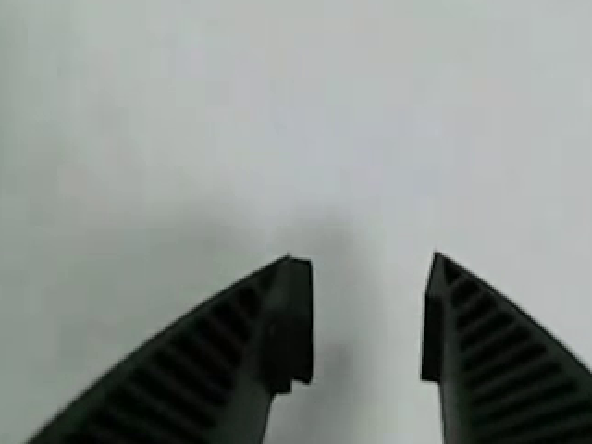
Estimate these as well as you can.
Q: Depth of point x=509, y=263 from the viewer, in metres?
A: It's about 0.175 m away.
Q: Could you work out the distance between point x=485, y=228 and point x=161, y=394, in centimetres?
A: I'd say 9.5 cm.
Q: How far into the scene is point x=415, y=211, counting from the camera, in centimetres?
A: It's 17.6 cm away.
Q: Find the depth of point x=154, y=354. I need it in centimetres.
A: Roughly 10.7 cm from the viewpoint.
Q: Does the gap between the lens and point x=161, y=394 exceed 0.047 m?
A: yep
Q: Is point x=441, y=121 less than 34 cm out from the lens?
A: yep
